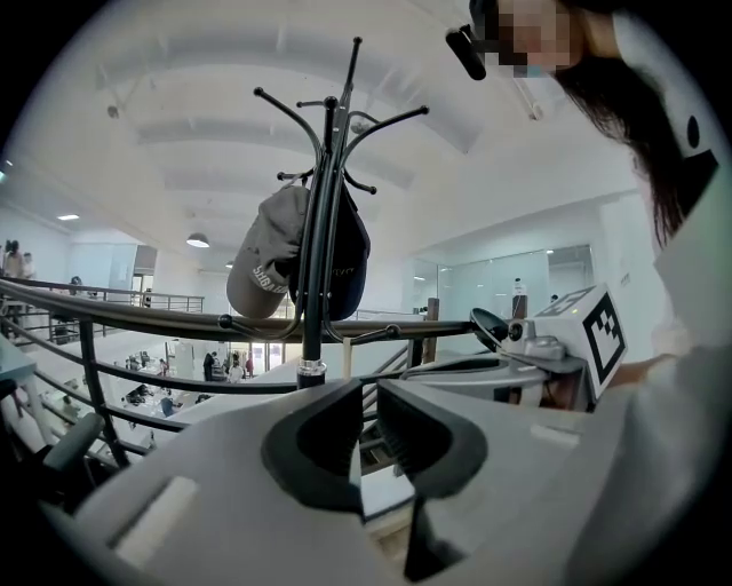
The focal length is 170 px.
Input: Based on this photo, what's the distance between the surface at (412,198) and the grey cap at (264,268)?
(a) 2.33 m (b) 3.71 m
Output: (b) 3.71 m
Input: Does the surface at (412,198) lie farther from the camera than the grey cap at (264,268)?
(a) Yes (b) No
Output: (a) Yes
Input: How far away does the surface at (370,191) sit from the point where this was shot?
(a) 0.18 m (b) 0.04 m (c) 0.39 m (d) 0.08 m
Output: (c) 0.39 m
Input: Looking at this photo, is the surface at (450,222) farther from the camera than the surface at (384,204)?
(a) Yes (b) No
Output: (b) No
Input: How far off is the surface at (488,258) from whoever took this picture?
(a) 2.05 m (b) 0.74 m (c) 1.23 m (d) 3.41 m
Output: (d) 3.41 m
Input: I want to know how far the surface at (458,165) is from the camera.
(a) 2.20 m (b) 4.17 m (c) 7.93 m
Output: (a) 2.20 m
